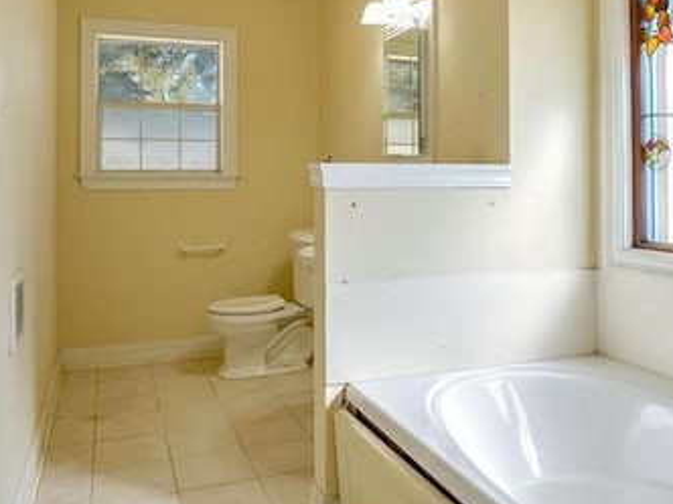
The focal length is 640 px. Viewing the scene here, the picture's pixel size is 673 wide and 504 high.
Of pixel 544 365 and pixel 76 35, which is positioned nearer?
pixel 544 365

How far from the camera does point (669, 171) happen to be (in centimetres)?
210

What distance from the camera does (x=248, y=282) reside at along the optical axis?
13.6 ft

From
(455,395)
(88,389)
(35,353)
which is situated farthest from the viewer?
(88,389)

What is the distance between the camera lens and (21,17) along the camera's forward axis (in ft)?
6.99

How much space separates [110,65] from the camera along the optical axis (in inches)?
150

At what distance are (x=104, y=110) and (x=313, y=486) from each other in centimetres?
259

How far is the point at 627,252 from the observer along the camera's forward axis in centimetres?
222

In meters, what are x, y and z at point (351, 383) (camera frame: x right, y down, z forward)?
(0.05, 0.41, 2.09)

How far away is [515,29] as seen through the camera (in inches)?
84.7

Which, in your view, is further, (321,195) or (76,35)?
(76,35)

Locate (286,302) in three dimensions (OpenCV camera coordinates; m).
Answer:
(-0.29, 0.29, 3.96)

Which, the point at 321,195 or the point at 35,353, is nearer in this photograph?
the point at 321,195

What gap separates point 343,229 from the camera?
2053 millimetres

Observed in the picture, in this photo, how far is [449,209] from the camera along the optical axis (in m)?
2.16

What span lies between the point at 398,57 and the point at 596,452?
1905mm

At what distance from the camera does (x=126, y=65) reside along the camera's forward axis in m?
3.84

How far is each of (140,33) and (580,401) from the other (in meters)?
3.13

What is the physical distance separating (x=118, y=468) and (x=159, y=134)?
2.05 meters

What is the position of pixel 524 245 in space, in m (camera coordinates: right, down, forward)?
(0.68, -0.03, 2.27)

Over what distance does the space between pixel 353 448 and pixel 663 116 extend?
150cm

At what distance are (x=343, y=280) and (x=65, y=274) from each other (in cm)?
235

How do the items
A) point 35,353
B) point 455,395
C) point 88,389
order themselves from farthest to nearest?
point 88,389, point 35,353, point 455,395
